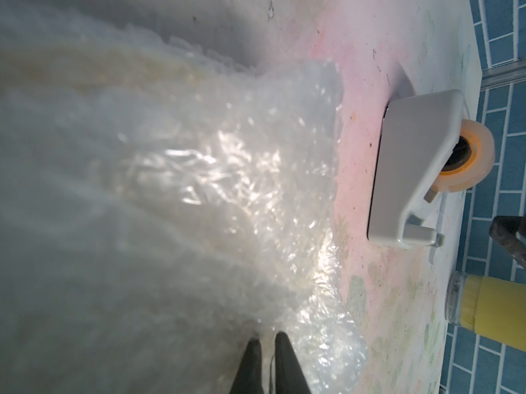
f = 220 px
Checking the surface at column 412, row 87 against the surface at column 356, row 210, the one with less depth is the surface at column 356, row 210.
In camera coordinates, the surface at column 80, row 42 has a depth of 6.0 cm.
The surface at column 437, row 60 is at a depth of 25.9 cm.
